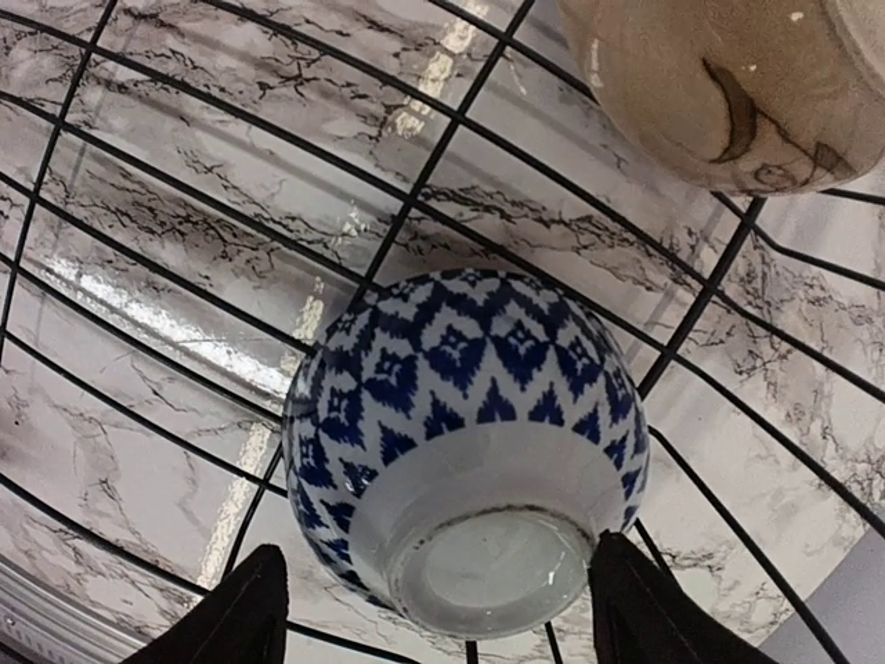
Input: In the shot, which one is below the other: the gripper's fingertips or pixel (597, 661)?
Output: Pixel (597, 661) appears below the gripper's fingertips in the shot.
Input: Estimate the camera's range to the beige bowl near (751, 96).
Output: The depth of the beige bowl is 7.3 centimeters.
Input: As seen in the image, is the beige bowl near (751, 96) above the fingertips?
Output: Yes.
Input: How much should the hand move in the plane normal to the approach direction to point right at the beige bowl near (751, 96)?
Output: To line the gripper up with the beige bowl near (751, 96) in its own frame, it should move 6.4 centimeters right and 9.8 centimeters up.
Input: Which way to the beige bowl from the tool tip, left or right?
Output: Horizontally, the beige bowl is offset from the gripper to the right.
